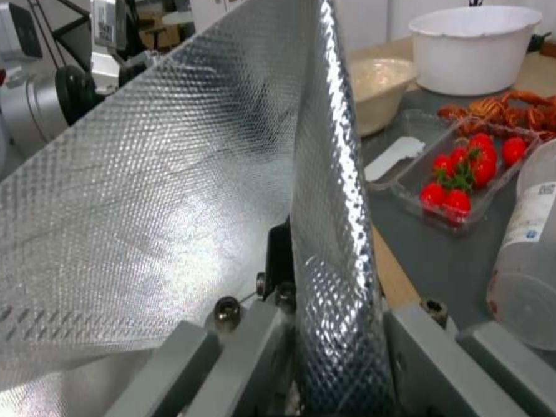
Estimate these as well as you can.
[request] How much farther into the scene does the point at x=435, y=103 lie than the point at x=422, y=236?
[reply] ~23 centimetres
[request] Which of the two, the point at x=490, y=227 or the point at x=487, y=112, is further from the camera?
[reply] the point at x=487, y=112
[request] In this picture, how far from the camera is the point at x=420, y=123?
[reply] ~50 centimetres
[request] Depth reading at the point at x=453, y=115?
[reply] ~47 centimetres
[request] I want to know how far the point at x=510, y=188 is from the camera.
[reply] ~35 centimetres
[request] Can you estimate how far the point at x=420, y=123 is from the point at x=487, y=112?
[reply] ~10 centimetres
